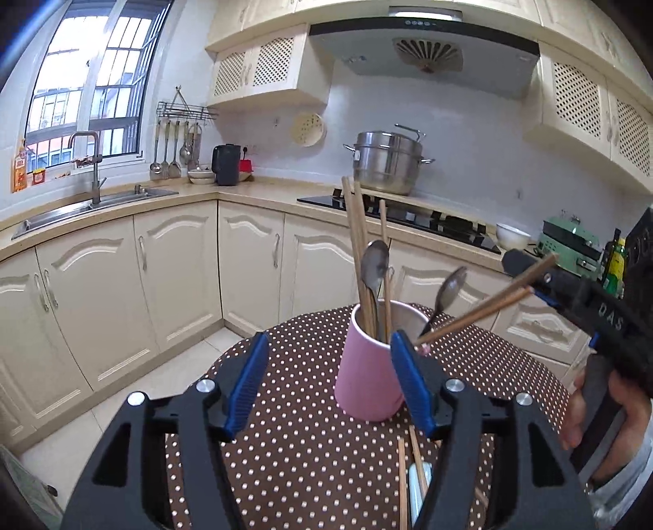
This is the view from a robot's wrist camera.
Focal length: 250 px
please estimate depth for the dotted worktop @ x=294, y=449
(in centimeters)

19.2

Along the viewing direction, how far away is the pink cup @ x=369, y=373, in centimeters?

20.6

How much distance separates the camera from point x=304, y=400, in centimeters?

25.1

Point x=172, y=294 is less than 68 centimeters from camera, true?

No

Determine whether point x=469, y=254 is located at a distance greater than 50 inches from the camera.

No

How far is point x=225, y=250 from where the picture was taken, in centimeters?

112.1

